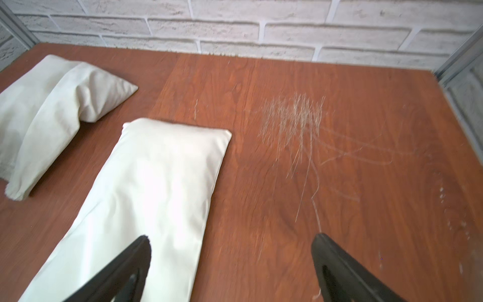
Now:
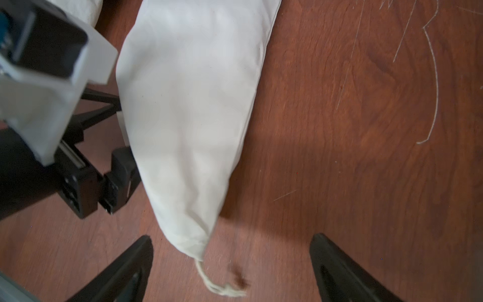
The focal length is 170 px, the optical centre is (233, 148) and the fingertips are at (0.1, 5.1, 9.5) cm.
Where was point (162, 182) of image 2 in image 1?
out of view
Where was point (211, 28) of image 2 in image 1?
[167, 193]
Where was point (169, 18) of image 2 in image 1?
[131, 189]
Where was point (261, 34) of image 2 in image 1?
[206, 193]
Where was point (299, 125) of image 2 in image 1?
[230, 272]
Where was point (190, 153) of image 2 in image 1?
out of view
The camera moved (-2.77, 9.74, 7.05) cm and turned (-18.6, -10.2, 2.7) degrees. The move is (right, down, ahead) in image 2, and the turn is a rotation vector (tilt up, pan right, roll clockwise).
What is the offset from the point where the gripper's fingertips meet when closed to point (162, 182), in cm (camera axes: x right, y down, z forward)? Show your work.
In image 1: out of view, so can't triangulate
Estimated depth ≈ 15.0 cm
Right of the camera ≈ -6.3 cm
Down from the camera ≈ 2.8 cm
Offset = (right, down, depth) - fingertips = (-6.3, 2.8, 15.0) - (0.1, 5.1, 9.5) = (-6.4, -2.3, 5.5) cm
Between the fingers? no
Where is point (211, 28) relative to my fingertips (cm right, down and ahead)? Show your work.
In image 1: (167, 193)
Lens distortion: small, but non-square pixels can throw off triangulation
Estimated depth ≈ 18.3 cm
Right of the camera ≈ -2.3 cm
Down from the camera ≈ -12.0 cm
Offset = (right, down, depth) - fingertips = (-2.3, -12.0, 18.3) - (0.1, 5.1, 9.5) = (-2.4, -17.1, 8.8) cm
Between the fingers? no
